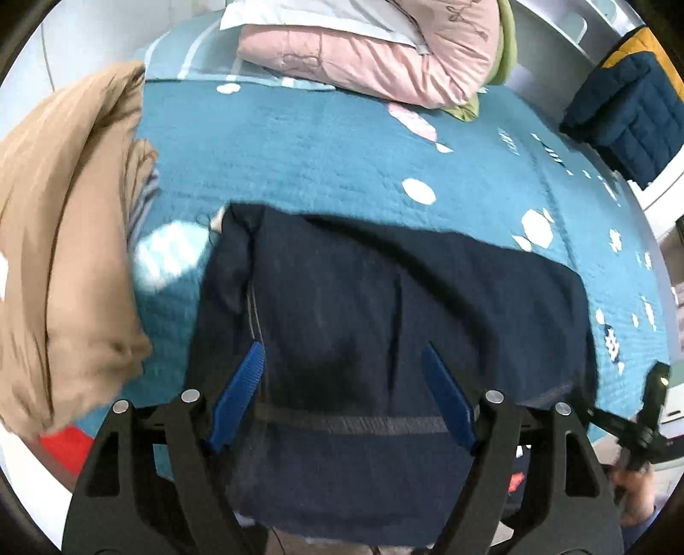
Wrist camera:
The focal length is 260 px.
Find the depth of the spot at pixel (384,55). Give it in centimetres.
31.2 centimetres.
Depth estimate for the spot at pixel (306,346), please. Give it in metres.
0.165 metres.
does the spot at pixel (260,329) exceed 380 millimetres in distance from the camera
No.
